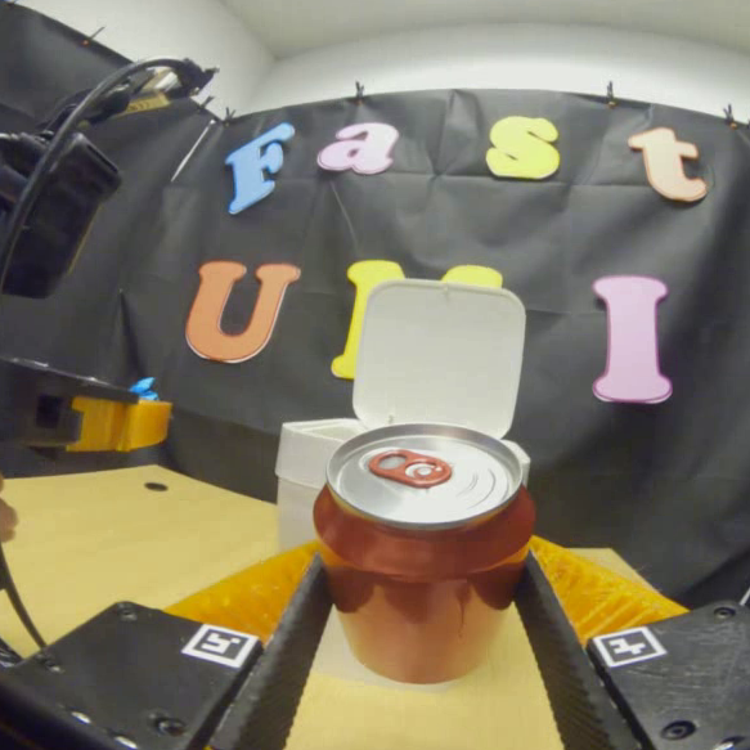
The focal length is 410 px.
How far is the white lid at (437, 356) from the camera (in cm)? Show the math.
Actual size ≈ 19.5 cm
Edge pixels: (358, 349), (521, 365)
Apparent size = sqrt((521 - 358)^2 + (365 - 349)^2) = 164 px
Distance from the camera = focal length * actual size / apparent size = 410 * 19.5 / 164 = 48.8 cm
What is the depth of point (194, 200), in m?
1.067
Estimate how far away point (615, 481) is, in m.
0.763
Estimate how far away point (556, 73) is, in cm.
106.4
